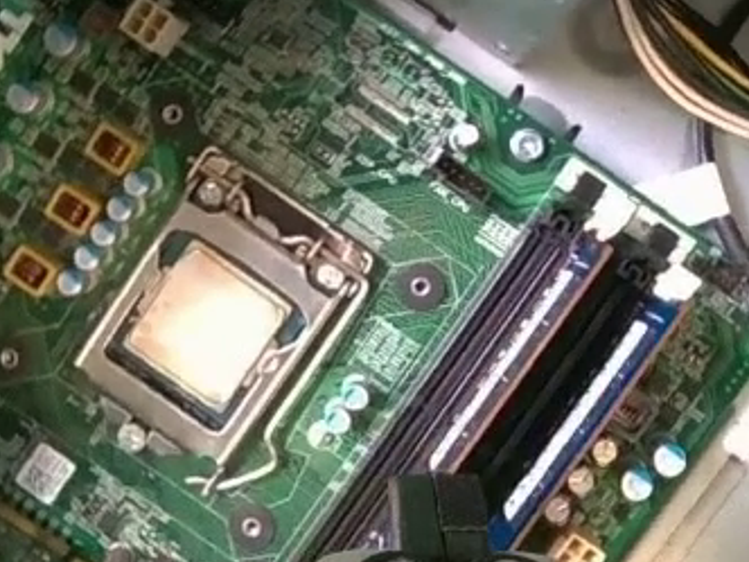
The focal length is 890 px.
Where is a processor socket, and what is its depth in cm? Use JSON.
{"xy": [249, 287], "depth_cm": 21.8}
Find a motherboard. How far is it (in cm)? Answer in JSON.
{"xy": [163, 258], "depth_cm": 21.9}
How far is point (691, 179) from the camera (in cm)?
22.0
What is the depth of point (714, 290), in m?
0.22
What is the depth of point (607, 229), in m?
0.20
